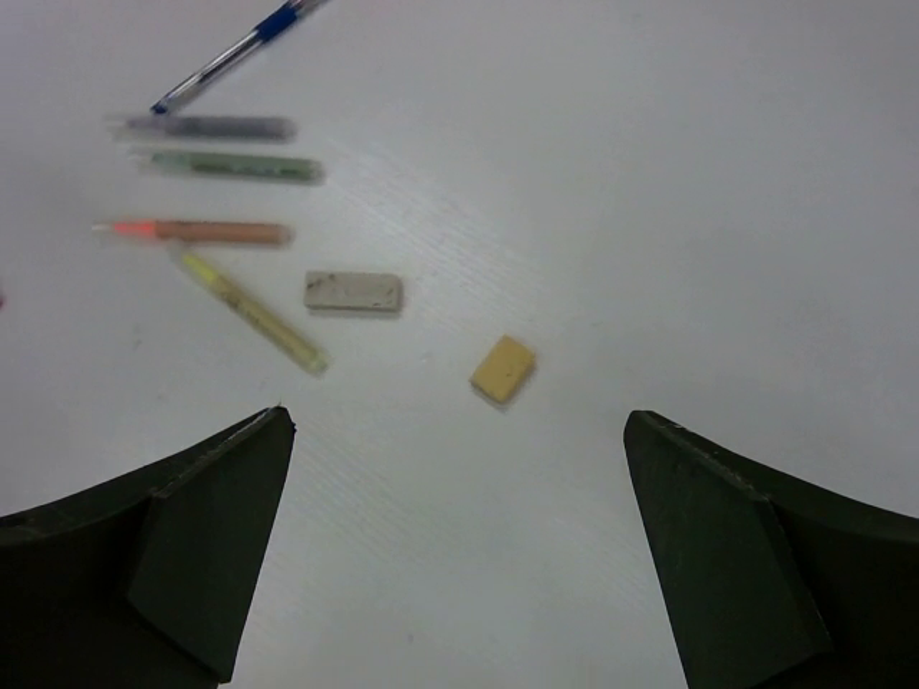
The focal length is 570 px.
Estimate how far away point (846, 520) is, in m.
0.073
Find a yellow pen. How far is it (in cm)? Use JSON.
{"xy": [289, 340], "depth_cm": 31.7}
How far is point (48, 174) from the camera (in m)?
0.352
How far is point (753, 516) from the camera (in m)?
0.082
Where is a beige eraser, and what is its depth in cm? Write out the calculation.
Pixel: (509, 365)
Opposite edges: (485, 393), (524, 345)
Size in the image = sqrt((524 - 485)^2 + (393 - 345)^2) = 62 px
Actual size: about 3.4 cm
Distance = focal length * actual size / size in the image = 570 * 3.4 / 62 = 31.3 cm
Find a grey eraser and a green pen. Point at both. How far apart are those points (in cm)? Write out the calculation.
Grey eraser: pixel (330, 290), depth: about 32.0 cm
Green pen: pixel (297, 171), depth: about 34.1 cm
Offset in the image plane: about 7.8 cm
Depth offset = 34.1 - 32.0 = 2.1 cm
Total distance = sqrt(offset in the image plane^2 + depth offset^2) = sqrt(7.8^2 + 2.1^2) = 8.1 cm
